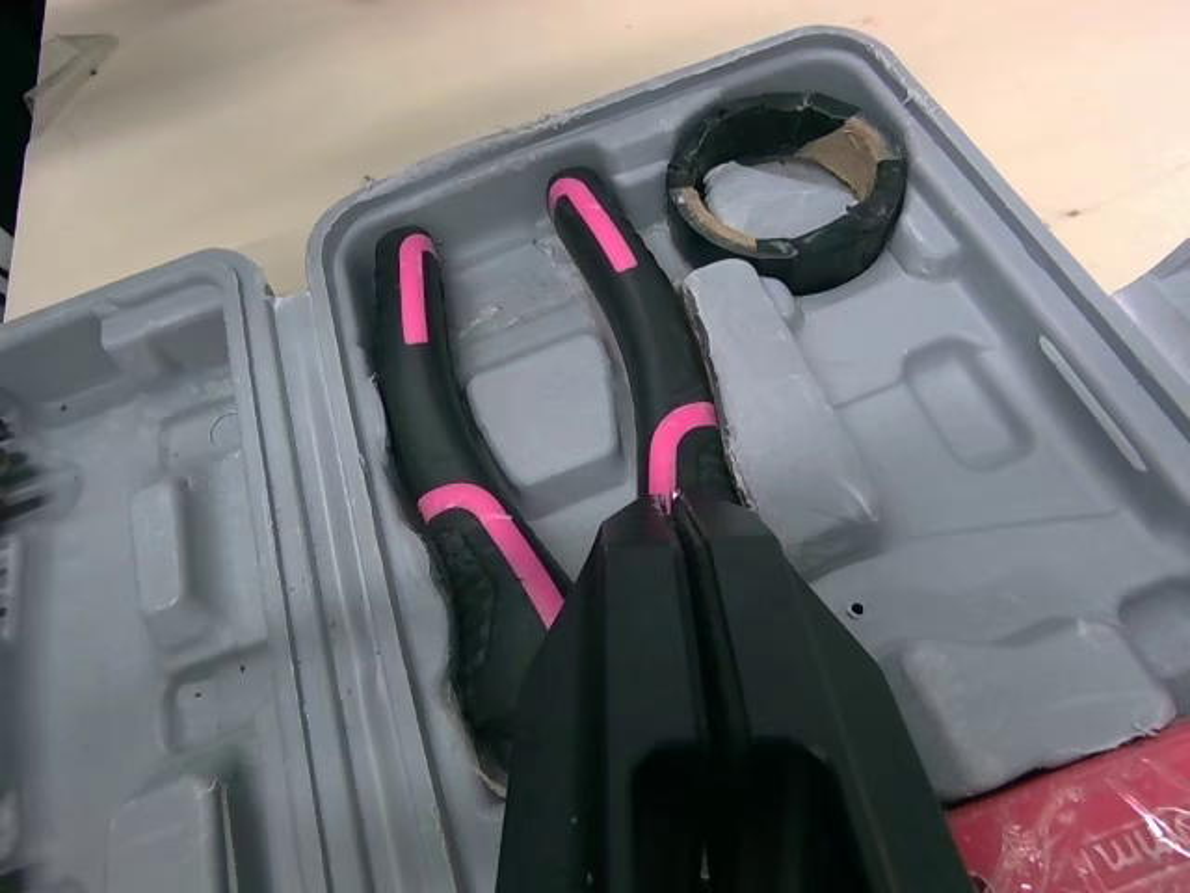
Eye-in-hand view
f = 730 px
The segment joining the pliers at <506, 586> and the scuffed red tape measure at <1101, 826> has a length of 74 millimeters.
Edge to edge, the black tape roll spans 41 millimeters.
The z-distance from the camera to the pliers at <506, 586> is 100 millimeters.
